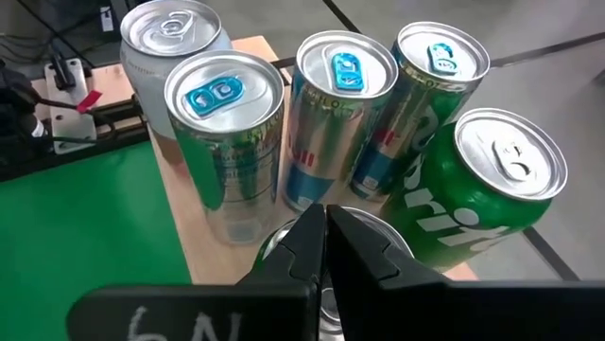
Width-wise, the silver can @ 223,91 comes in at 47 millimeters.
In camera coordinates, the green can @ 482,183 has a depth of 137 millimeters.
